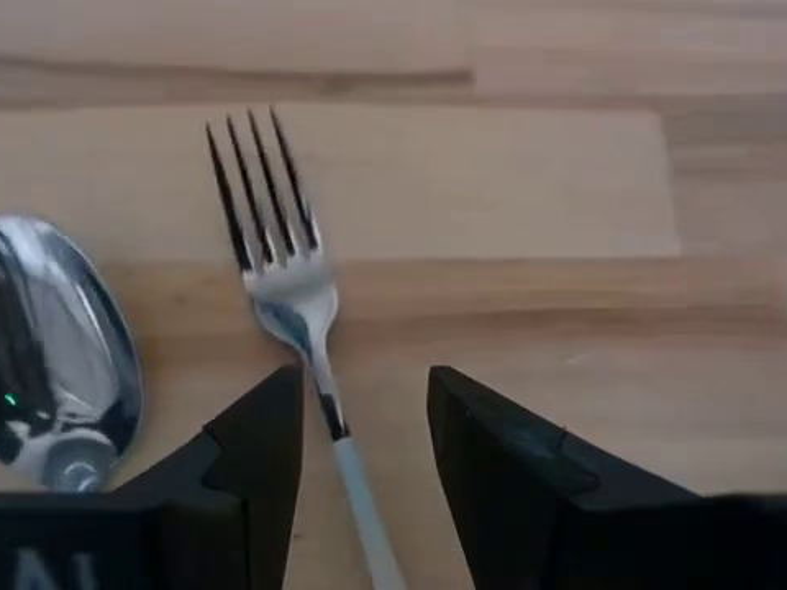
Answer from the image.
> Do I correct left or right to get aligned with the fork @ (292, 292)?
left
> Do I correct left or right to get aligned with the spoon @ (43, 351)?
left
> Checking: how far is the fork @ (292, 292) from my camera right now in mm?
126mm
> From the end effector's own viewpoint, up or down to point at the fork @ (292, 292)?
up
> In the gripper's own frame, what's the up/down move from the current aim to the spoon @ (43, 351) in mm?
up: 8mm
